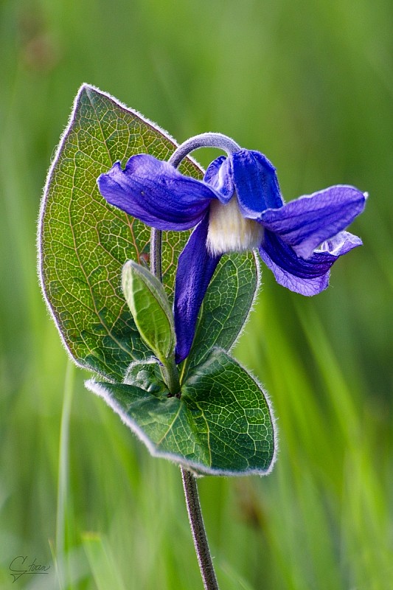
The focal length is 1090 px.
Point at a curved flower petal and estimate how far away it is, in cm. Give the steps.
Location: (191, 287)
Endpoints: (178, 362), (206, 214)
Size in pixels = √((206 − 178)² + (362 − 214)²) = 151 px
Physical size ≈ 3.4 cm
Distance from the camera = focal length × physical size ÷ size in pixels = 1090 × 3.4 ÷ 151 = 24.5 cm
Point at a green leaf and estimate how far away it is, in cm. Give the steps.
Location: (98, 233)
Endpoints: (94, 370), (102, 94)
Size in pixels = √((102 − 94)² + (370 − 94)²) = 276 px
Physical size ≈ 6.8 cm
Distance from the camera = focal length × physical size ÷ size in pixels = 1090 × 6.8 ÷ 276 = 26.9 cm
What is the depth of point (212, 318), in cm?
27.0
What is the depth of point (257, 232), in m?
0.240
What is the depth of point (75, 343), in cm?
26.3
